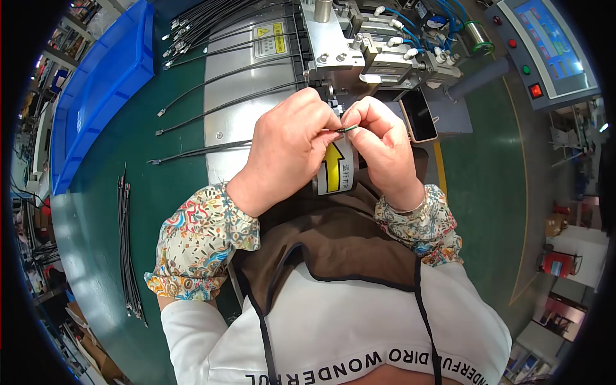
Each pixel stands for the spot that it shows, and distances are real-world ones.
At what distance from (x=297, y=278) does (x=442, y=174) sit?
133.4cm

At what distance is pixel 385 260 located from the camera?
0.687 ft

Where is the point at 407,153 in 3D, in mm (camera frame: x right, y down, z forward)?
(93, -34, 178)

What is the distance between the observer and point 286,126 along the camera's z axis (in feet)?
0.490

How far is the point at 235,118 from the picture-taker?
25.9cm

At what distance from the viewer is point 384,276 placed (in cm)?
18.9

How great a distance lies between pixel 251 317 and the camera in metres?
0.161

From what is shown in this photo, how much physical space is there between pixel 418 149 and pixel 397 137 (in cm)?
47.9

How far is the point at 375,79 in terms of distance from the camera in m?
0.234

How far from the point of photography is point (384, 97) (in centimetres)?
41.0

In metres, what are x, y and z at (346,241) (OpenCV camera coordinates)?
(0.043, 0.072, 0.255)

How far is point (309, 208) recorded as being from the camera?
504 millimetres

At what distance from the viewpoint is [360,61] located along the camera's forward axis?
18.8cm

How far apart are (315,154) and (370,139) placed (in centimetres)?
5.4

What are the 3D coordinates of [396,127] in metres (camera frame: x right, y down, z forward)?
(0.081, -0.059, 0.176)

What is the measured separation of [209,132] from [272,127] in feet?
0.535
